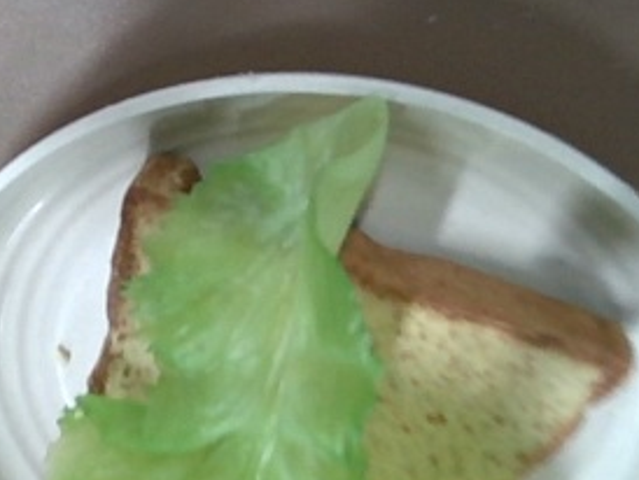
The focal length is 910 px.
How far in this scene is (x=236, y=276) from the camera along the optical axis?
200 millimetres

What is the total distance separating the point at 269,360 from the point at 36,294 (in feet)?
0.214

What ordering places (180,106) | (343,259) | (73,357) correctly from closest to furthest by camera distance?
1. (180,106)
2. (343,259)
3. (73,357)

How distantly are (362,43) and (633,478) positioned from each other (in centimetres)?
12.6

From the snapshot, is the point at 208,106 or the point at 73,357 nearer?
the point at 208,106

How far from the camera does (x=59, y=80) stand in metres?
0.205

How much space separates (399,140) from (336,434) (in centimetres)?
6.5

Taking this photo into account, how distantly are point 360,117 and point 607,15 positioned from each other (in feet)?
0.180

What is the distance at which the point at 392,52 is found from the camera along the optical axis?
19.5 cm

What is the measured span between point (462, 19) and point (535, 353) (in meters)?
0.075

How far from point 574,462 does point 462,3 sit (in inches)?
4.63

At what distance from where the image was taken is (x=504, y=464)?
21.9cm

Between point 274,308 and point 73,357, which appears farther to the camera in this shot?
point 73,357

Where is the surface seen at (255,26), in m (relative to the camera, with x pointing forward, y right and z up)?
(0.195, -0.014, 0.045)

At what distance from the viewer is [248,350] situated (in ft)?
0.657

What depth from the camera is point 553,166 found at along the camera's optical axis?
183 mm

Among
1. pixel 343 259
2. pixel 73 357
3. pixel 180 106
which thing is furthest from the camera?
pixel 73 357

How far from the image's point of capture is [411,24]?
19.2 cm

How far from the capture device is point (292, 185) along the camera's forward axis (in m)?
0.192

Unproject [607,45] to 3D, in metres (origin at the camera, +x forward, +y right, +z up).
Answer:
(0.191, 0.058, 0.039)

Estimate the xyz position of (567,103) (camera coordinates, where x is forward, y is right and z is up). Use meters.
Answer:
(0.199, 0.052, 0.029)

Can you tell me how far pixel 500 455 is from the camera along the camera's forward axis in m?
0.219
